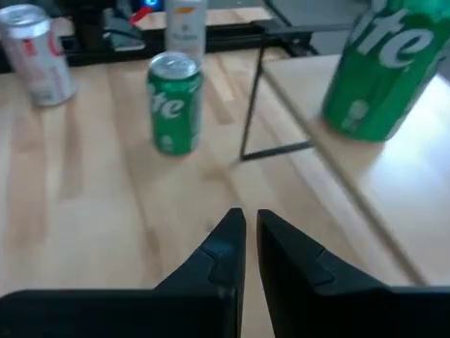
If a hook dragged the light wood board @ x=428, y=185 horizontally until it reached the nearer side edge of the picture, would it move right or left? right
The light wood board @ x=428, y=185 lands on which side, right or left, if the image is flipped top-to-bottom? right
